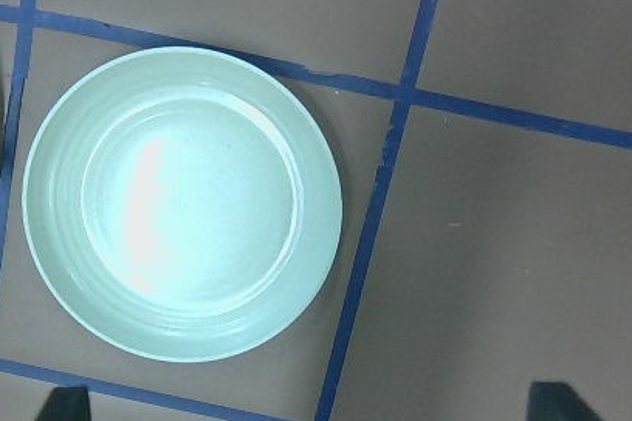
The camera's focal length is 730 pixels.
[request] Sharing only one half of the picture, right or left, which half would mostly leave out the plate @ x=183, y=203?
[reply] right
[request] If you faced the camera, which of your ears, right or left, would be nearer to the plate @ x=183, y=203?
[reply] right
